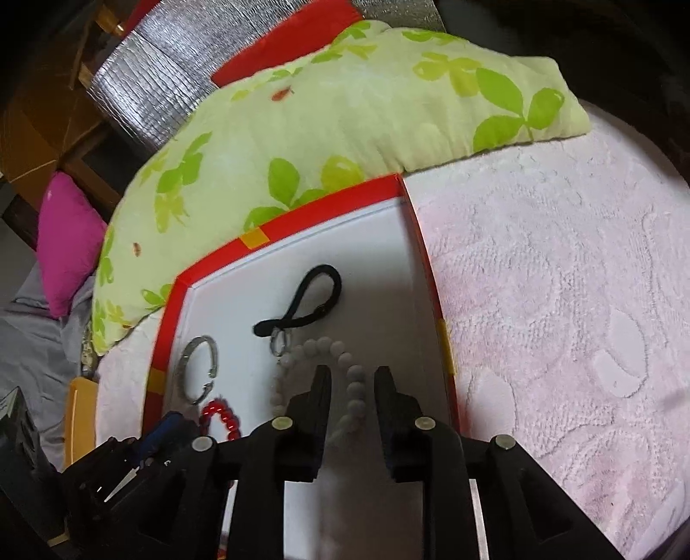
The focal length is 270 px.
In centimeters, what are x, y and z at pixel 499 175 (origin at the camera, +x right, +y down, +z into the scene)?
(12.3, -10.7, 17.5)

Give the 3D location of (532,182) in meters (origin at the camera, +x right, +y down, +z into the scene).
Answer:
(0.147, -0.098, 0.159)

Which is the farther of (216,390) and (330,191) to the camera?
(330,191)

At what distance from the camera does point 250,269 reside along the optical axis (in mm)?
233

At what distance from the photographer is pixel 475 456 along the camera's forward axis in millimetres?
67

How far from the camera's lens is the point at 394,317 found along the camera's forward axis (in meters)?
0.153

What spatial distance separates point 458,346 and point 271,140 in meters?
0.209

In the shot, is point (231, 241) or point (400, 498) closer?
point (400, 498)

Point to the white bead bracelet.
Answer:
(321, 344)

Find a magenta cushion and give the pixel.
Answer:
(68, 241)

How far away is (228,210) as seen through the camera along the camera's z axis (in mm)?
220

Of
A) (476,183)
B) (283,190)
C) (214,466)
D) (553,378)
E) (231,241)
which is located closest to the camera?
(214,466)

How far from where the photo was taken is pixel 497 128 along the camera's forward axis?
158mm

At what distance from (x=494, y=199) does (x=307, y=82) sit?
181mm

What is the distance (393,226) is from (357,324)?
7.6cm

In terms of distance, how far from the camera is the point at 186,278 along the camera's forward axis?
0.870 ft

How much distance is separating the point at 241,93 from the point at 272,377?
432mm

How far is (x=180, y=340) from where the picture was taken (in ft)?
0.799

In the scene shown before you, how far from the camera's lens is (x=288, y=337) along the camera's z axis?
0.177m
